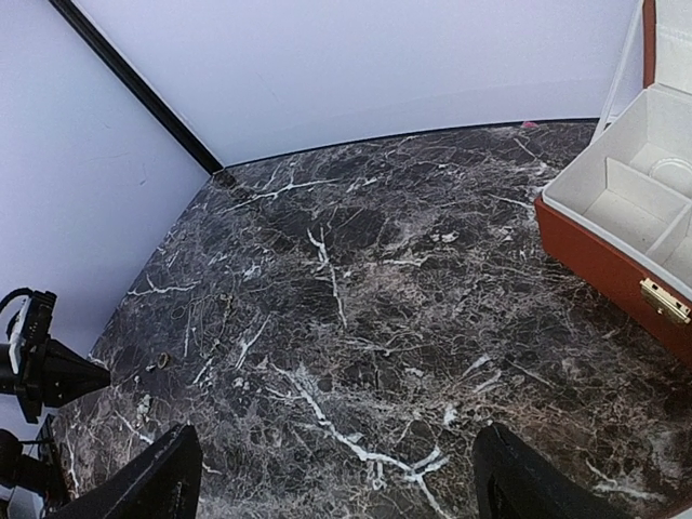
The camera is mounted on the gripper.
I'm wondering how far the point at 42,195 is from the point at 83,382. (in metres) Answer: approx. 0.504 metres
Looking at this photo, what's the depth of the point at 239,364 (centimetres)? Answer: approx. 38.0 centimetres
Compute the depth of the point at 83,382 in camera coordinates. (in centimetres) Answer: approx. 32.5 centimetres
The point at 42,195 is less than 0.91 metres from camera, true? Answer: yes
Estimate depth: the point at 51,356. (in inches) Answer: approx. 11.8 inches
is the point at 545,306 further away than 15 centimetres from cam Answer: yes
